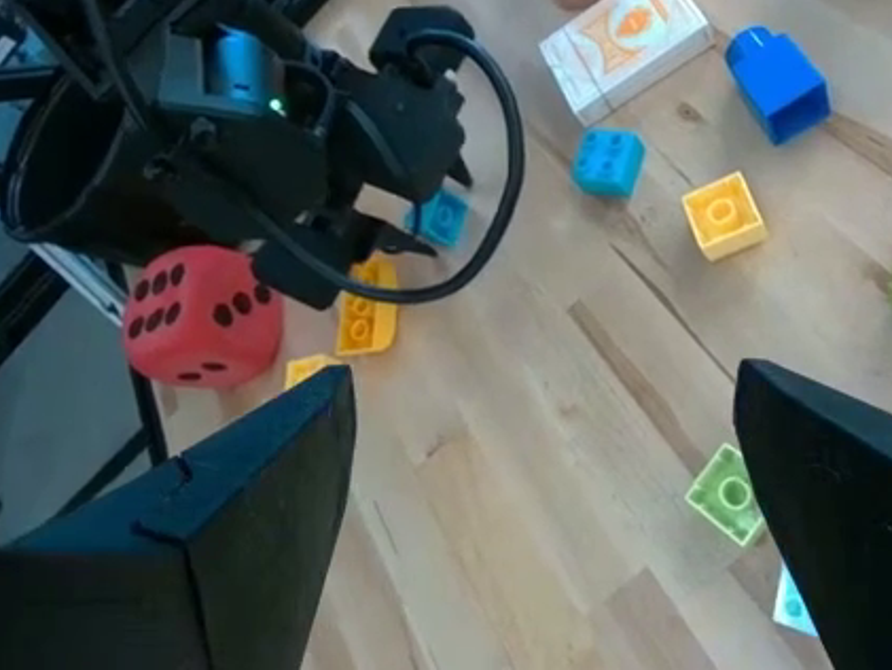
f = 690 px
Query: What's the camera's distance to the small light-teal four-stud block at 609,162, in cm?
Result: 38.9 centimeters
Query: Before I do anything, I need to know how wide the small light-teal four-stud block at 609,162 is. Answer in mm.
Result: 36 millimeters
